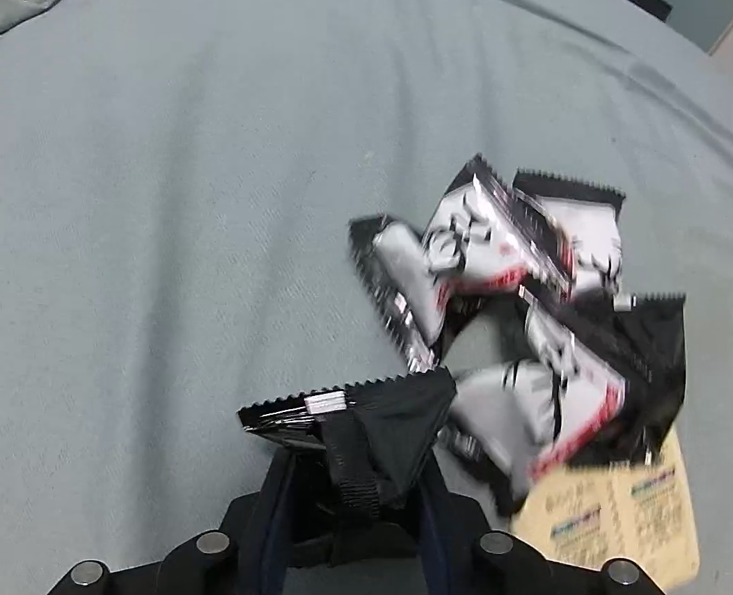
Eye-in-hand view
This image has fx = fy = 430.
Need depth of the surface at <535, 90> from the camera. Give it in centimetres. 23.3
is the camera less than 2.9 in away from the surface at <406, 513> no
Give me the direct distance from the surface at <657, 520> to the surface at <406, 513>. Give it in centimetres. 12.1
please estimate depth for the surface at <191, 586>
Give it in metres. 0.058
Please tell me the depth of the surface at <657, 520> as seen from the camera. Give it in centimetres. 12.9
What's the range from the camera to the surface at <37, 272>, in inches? 5.2
